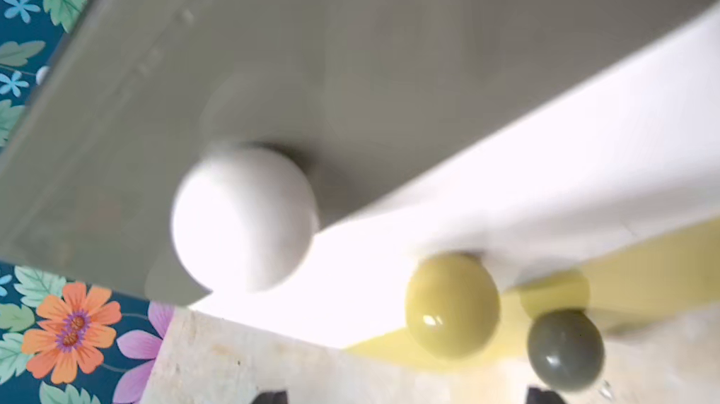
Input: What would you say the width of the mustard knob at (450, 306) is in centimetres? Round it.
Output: about 3 centimetres
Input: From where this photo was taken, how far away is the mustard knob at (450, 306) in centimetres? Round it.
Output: about 13 centimetres
